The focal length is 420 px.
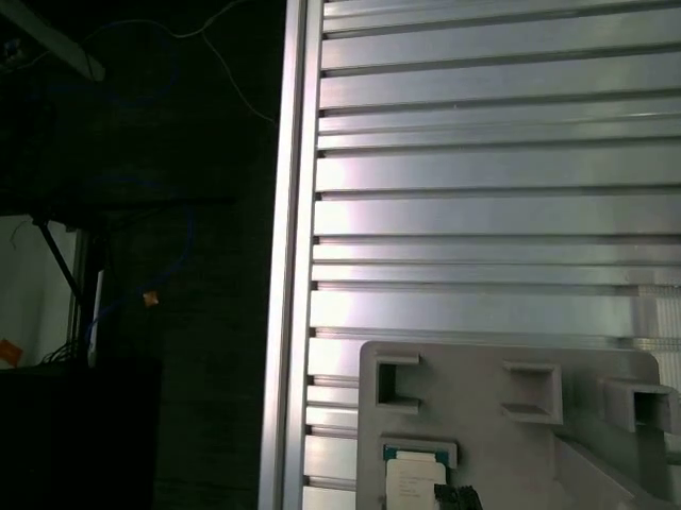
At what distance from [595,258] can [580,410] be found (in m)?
0.12

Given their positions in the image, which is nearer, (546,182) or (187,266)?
(546,182)

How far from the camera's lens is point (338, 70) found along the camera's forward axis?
362 millimetres

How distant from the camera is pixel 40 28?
132.6 cm

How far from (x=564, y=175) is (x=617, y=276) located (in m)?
0.09

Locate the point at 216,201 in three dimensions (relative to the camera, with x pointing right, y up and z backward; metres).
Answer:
(-0.403, 0.196, -1.372)

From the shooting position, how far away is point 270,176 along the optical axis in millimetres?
1390

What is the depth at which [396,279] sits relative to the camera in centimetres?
34.4

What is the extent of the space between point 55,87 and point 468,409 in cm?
175.3

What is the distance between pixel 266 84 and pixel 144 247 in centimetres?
68.0

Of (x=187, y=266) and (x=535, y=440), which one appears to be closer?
(x=535, y=440)

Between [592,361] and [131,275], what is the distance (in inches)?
53.90

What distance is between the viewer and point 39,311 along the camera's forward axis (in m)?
1.29

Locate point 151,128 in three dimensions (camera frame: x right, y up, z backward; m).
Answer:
(-0.650, 0.460, -1.443)

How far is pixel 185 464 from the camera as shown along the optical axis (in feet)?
4.31

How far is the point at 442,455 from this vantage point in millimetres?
329

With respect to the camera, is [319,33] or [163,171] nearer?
[319,33]

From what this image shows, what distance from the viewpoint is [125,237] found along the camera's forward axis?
1378mm

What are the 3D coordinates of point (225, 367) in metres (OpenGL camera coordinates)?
(-0.363, -0.334, -1.327)

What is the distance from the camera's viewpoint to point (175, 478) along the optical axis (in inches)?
51.69

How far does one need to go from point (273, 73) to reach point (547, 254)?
51.59 inches
